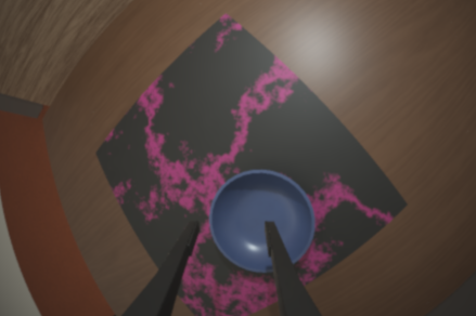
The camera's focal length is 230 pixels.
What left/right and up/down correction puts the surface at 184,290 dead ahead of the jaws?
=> 71 millimeters left, then 156 millimeters down
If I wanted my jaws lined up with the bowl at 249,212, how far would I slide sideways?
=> 15 millimeters right
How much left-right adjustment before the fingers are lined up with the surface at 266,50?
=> 35 millimeters right
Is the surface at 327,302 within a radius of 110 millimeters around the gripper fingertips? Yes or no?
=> no
